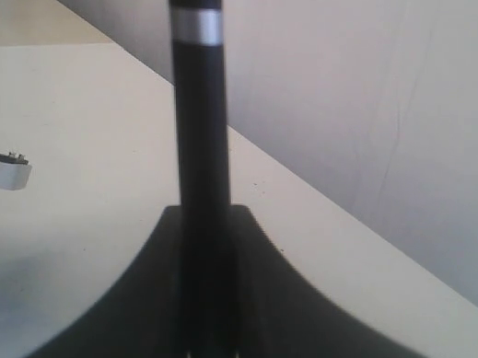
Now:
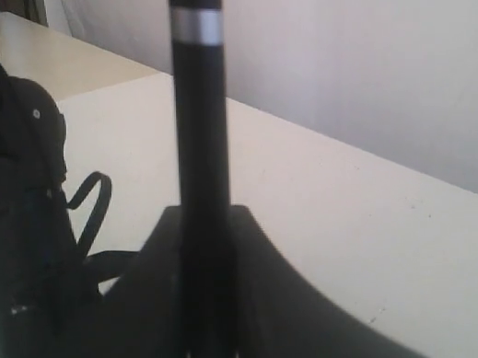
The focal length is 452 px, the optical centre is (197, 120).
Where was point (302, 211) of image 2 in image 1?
[170, 171]
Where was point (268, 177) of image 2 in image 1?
[158, 142]
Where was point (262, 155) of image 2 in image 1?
[162, 126]
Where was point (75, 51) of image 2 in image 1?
[47, 8]
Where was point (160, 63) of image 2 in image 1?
[122, 36]
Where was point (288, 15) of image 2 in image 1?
[225, 15]
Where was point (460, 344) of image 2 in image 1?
hidden
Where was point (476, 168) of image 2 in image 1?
[331, 171]
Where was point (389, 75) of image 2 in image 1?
[285, 83]
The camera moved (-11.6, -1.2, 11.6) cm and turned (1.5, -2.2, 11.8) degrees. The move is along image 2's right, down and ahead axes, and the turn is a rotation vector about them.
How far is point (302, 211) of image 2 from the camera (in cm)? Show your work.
Same point in image 1: (170, 171)
Lens distortion: small
Corrected for the turn = (170, 171) rotated by (-1.5, 2.2, -11.8) degrees = (199, 186)
Disparity in x = 199 − 302 = -103 px
Pixels from centre = 199 − 197 = 2 px
Depth = (focal length × move right − pixels from centre × move ahead) / disparity = (452 × (-11.6) − 2 × 11.6) / (-103) = (-5243.2 − 23.2) / (-103) = -5266.4 / (-103) = 51.1 cm
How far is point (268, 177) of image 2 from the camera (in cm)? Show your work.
Same point in image 1: (158, 142)
Lens distortion: small
Corrected for the turn = (158, 142) rotated by (-1.5, 2.2, -11.8) degrees = (182, 159)
Disparity in x = 182 − 268 = -86 px
Pixels from centre = 182 − 197 = -15 px
Depth = (focal length × move right − pixels from centre × move ahead) / disparity = (452 × (-11.6) − (-15) × 11.6) / (-86) = (-5243.2 − (-174)) / (-86) = -5069.2 / (-86) = 58.9 cm
